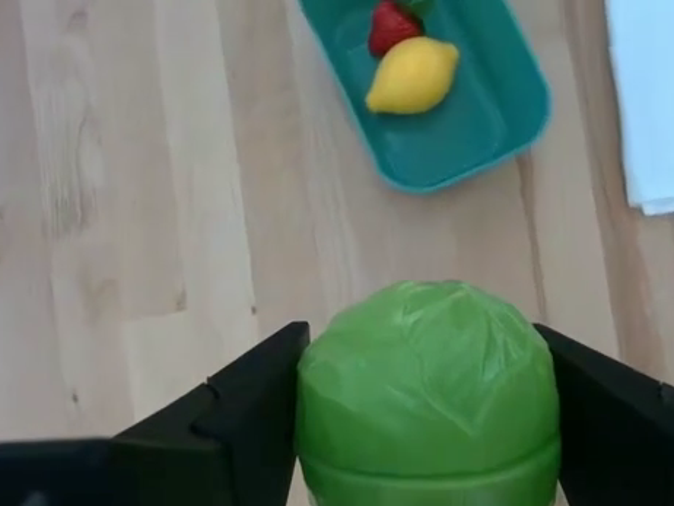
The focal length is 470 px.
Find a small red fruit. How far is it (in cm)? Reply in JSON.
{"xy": [391, 26], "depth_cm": 28.9}
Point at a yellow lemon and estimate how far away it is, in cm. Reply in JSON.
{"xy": [412, 78], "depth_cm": 27.8}
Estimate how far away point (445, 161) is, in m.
0.31
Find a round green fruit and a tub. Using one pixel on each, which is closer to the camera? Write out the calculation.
Round green fruit: at (429, 394), depth ≈ 7.2 cm
Tub: at (495, 131), depth ≈ 31.0 cm
Comparison: 7.2 < 31.0
Answer: round green fruit
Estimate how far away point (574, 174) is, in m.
0.31
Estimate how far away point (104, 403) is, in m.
0.32
